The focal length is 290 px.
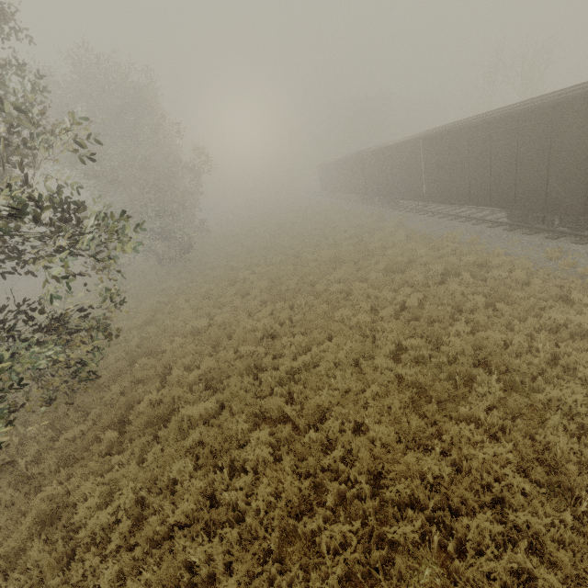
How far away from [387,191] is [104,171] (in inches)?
803

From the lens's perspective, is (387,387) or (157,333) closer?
(387,387)

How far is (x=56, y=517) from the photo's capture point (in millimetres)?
6043

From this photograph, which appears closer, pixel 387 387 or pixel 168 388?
pixel 387 387

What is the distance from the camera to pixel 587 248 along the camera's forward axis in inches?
392

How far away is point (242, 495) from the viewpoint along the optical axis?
5418mm

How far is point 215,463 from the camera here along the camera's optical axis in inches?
248

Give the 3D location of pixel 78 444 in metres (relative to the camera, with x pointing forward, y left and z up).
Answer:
(7.54, 5.52, -3.85)

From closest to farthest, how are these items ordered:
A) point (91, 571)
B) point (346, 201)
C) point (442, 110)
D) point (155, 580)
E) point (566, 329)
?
point (155, 580)
point (91, 571)
point (566, 329)
point (346, 201)
point (442, 110)

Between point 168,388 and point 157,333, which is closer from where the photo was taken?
point 168,388

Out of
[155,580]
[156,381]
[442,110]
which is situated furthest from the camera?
[442,110]

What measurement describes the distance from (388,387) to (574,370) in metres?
3.80

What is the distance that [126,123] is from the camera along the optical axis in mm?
22094

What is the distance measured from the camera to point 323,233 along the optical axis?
2353 centimetres

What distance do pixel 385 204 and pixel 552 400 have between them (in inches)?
919

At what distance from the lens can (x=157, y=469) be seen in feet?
20.1

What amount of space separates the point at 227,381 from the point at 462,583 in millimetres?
6603

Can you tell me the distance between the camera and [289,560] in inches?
180

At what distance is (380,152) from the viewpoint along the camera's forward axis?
22.2 meters

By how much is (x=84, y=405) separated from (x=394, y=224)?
62.4ft

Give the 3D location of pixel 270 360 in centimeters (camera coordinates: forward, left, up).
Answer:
(891, 71, -202)
